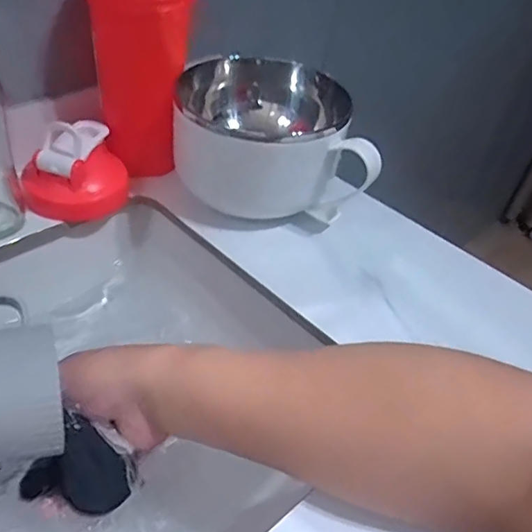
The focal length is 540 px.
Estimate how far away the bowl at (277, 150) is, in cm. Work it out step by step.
Edges: (173, 154), (380, 154)
Actual span ≈ 18.5 cm
Span in the image = 380 - 173 = 207 px
Distance from the camera = focal length × actual span / span in the image = 540 × 18.5 / 207 = 48.3 cm
